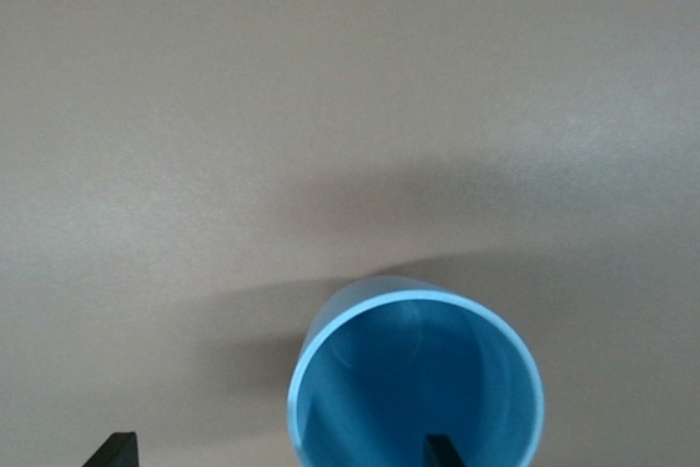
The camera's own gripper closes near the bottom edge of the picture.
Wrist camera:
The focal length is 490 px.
(1) To line the tool tip up with the blue cup at (404, 361), do you move up or down in the image? Reply in plain English.
Solution: Camera frame says up.
(2) Along the gripper's pointing direction, how far is the fingertip plane from the blue cup at (404, 361)? Reply in plain English.
Solution: About 3.1 inches along the axis.
(3) Is the blue cup at (404, 361) located on the left relative to the gripper in this image? True or false?
Solution: false
